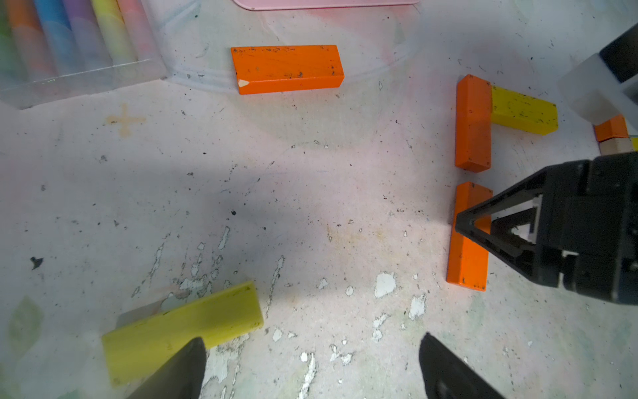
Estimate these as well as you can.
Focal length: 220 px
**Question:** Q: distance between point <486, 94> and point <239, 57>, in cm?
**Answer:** 23.6

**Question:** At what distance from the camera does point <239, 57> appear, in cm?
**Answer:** 17.0

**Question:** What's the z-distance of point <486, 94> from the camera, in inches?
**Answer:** 8.8

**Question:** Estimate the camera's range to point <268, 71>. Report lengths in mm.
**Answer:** 174

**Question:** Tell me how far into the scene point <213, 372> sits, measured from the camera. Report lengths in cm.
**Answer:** 15.0

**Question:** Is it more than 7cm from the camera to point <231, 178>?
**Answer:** yes

